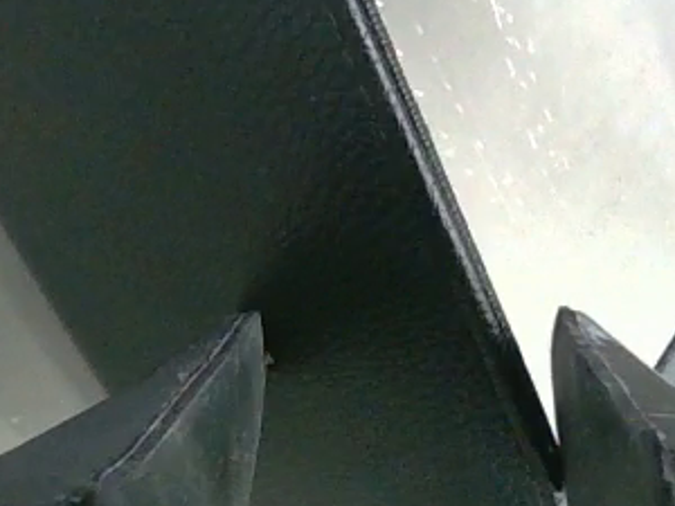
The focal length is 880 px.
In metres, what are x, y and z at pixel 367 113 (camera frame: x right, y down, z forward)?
(0.004, -0.019, 0.122)

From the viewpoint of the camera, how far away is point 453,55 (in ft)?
0.917

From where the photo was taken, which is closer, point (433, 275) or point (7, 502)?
point (7, 502)

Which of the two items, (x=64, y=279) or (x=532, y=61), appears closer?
(x=64, y=279)

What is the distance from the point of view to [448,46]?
0.278 m

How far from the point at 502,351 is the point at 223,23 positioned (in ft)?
0.208

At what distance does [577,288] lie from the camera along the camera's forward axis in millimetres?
319

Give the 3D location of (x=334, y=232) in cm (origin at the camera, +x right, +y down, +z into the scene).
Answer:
(0.0, -0.3, 13.5)

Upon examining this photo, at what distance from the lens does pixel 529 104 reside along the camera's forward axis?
0.303 metres

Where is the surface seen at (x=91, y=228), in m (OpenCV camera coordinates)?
(-0.045, -0.005, 0.166)

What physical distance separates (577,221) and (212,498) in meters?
0.228

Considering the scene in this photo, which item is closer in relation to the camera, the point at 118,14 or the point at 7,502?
the point at 7,502

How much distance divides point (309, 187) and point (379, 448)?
0.049 metres

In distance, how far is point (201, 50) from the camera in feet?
0.432

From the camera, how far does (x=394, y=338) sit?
0.139 meters

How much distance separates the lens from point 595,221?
32.6 cm

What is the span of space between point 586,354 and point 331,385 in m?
0.046

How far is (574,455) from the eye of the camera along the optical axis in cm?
13.3

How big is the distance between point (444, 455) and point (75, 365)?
0.320ft

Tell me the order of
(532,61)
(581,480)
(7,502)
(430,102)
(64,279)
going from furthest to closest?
(532,61), (430,102), (64,279), (581,480), (7,502)

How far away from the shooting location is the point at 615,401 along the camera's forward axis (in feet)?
0.349

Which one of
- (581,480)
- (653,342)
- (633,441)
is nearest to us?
(633,441)

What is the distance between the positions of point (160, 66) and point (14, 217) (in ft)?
0.193
